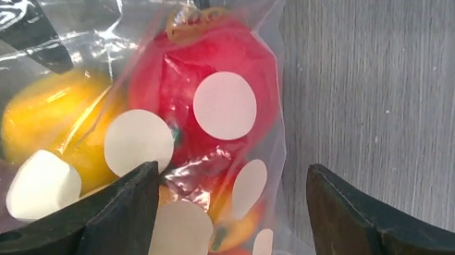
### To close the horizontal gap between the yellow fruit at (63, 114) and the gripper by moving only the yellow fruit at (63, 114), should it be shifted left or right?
Right.

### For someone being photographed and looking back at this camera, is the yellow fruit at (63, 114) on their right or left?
Right.

